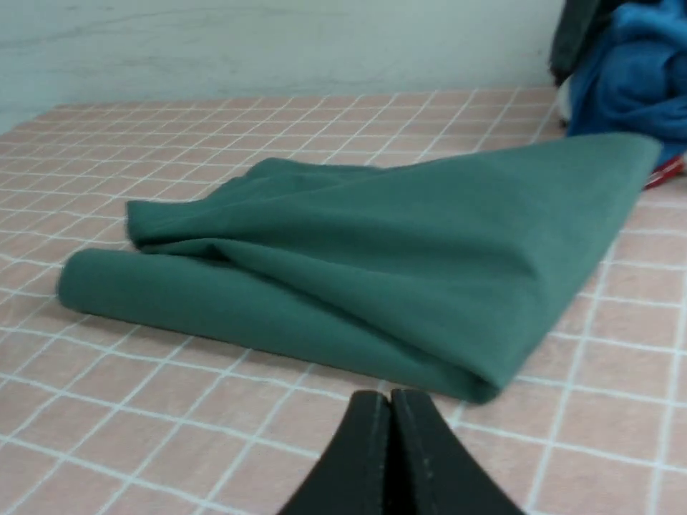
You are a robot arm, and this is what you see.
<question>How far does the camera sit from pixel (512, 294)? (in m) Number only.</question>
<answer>0.353</answer>
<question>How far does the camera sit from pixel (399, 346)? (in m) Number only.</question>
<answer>0.355</answer>
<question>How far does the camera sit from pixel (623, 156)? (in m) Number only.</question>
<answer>0.432</answer>
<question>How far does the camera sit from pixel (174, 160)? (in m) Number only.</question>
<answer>0.764</answer>
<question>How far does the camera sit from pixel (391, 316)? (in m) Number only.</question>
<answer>0.361</answer>
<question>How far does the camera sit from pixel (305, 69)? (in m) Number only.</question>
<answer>0.821</answer>
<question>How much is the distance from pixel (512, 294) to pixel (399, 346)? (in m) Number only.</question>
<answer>0.068</answer>
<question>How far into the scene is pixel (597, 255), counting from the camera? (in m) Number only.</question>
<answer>0.388</answer>
